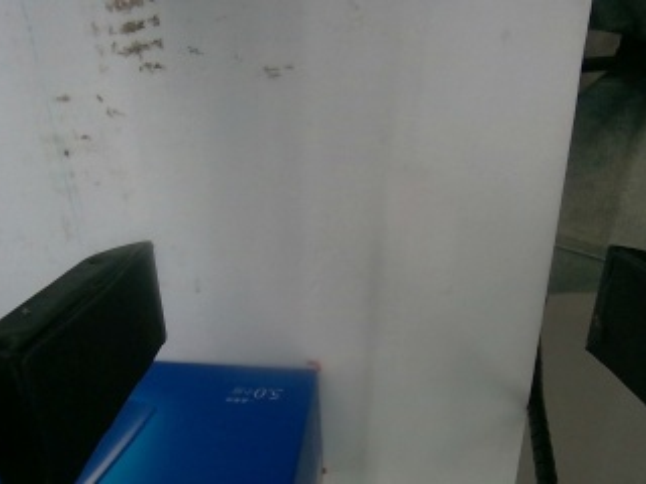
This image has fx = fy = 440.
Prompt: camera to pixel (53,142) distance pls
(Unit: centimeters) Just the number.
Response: 26.7

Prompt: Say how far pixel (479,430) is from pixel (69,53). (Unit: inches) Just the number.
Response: 13.7

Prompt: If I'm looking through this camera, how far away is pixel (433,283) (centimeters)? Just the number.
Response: 26.7

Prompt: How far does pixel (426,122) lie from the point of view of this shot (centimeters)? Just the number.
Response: 23.8

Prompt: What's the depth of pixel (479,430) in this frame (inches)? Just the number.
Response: 11.8

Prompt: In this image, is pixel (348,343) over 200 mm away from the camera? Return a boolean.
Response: true

